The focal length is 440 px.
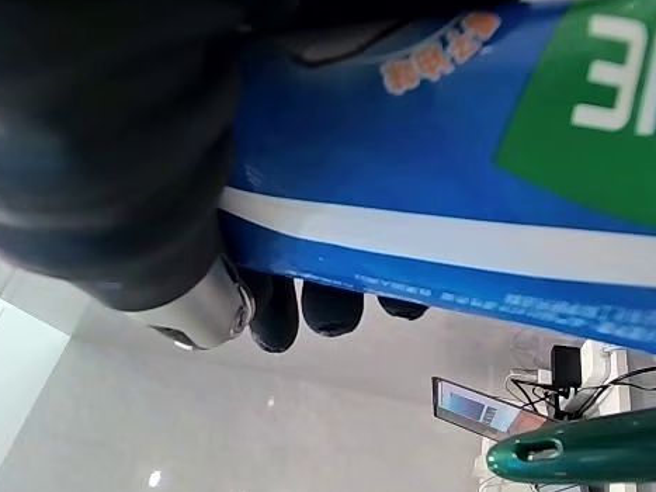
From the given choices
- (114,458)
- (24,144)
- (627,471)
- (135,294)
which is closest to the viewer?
(24,144)

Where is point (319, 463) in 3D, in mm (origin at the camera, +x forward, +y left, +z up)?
(1140, 22, -585)

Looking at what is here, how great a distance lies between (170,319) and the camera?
0.089 m

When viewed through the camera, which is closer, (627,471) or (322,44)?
(322,44)

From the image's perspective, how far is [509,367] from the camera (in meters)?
0.949

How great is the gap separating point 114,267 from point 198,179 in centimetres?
1.9

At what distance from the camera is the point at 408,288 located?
83 millimetres

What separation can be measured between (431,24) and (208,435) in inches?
53.62

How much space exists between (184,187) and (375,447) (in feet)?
3.972

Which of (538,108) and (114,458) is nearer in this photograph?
(538,108)

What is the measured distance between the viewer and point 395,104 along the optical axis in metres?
0.075

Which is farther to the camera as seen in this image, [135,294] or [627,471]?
[627,471]

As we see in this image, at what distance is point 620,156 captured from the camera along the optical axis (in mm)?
65

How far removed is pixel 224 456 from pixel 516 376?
2.651 feet

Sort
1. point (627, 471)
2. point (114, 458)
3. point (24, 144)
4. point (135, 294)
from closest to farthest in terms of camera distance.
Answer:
point (24, 144), point (135, 294), point (627, 471), point (114, 458)

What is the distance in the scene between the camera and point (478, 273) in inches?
2.99

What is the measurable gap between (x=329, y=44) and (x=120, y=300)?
5.8 centimetres

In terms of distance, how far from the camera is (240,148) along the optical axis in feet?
0.286

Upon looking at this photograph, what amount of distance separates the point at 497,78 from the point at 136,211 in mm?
55

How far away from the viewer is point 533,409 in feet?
2.719

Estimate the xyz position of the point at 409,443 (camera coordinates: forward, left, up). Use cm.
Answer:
(113.0, -21.4, -51.8)

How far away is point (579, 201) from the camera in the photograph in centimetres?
6.8

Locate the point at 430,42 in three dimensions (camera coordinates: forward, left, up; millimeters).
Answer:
(72, -15, 30)
